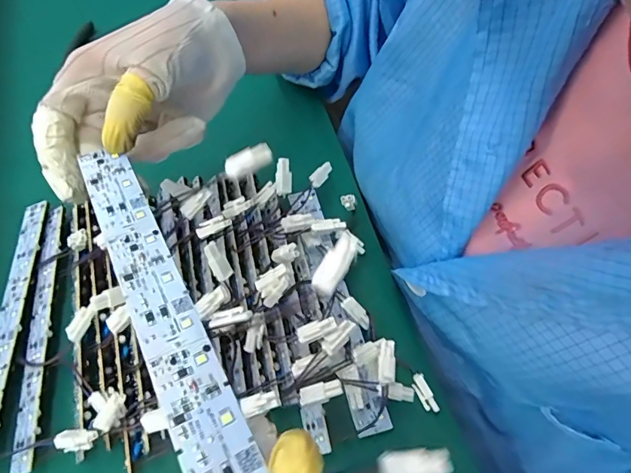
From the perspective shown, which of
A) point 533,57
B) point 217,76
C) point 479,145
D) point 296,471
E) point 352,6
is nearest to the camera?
point 296,471

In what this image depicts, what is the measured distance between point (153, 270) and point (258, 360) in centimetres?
14.8

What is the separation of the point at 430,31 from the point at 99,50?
0.21 meters

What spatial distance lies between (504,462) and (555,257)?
212mm

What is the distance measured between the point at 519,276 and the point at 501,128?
7.3 centimetres

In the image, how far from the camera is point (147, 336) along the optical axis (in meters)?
0.16

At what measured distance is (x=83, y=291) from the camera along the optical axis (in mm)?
320

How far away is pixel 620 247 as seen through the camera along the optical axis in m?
0.18

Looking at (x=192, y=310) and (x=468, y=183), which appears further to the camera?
(x=468, y=183)

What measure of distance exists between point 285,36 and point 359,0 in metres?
0.08

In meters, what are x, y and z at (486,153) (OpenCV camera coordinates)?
(0.087, -0.043, 0.227)

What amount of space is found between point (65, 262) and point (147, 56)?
191 mm

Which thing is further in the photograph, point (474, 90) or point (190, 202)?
point (190, 202)

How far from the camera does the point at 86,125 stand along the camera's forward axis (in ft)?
0.78

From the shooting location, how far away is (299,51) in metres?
0.35

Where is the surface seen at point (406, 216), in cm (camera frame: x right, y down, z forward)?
(6.1, -1.4, 29.5)

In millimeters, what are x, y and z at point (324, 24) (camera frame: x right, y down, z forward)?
(7, -181, 363)

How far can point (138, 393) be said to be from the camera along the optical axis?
11.30 inches

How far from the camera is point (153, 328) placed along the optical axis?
16.6 centimetres

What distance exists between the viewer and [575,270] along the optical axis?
190 mm

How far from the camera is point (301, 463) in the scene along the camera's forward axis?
131 mm

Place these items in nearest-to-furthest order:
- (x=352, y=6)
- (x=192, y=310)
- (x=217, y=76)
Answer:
(x=192, y=310)
(x=217, y=76)
(x=352, y=6)

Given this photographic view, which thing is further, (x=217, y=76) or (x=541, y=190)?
(x=217, y=76)
